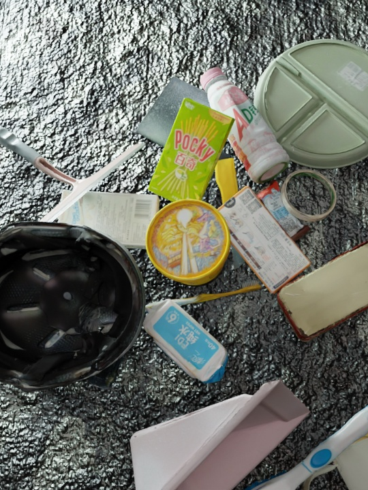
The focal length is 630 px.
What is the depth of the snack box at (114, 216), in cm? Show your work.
Endpoints: (59, 217), (145, 247)
Actual size ≈ 14.5 cm
Apparent size = √((145 - 59)² + (247 - 217)²) = 91 px
Distance = focal length · actual size / apparent size = 630 · 14.5 / 91 = 100.4 cm
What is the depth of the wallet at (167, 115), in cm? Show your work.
Endpoints: (194, 85), (154, 142)
Actual size ≈ 11.4 cm
Apparent size = √((194 - 154)² + (142 - 85)²) = 70 px
Distance = focal length · actual size / apparent size = 630 · 11.4 / 70 = 102.6 cm
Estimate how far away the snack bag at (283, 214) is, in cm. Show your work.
Endpoints: (265, 187), (303, 236)
Actual size ≈ 9.5 cm
Apparent size = √((303 - 265)² + (236 - 187)²) = 62 px
Distance = focal length · actual size / apparent size = 630 · 9.5 / 62 = 96.5 cm
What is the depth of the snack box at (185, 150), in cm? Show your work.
Endpoints: (209, 107), (171, 201)
Actual size ≈ 15.7 cm
Apparent size = √((209 - 171)² + (201 - 107)²) = 101 px
Distance = focal length · actual size / apparent size = 630 · 15.7 / 101 = 97.9 cm
